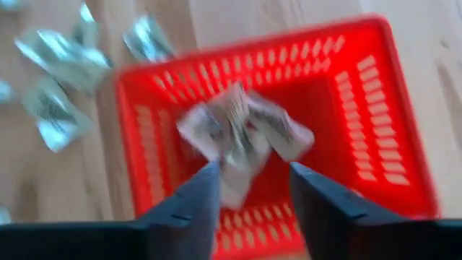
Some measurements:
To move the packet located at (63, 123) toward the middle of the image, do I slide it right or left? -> Right.
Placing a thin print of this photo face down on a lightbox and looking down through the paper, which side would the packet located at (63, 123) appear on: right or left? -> Right.
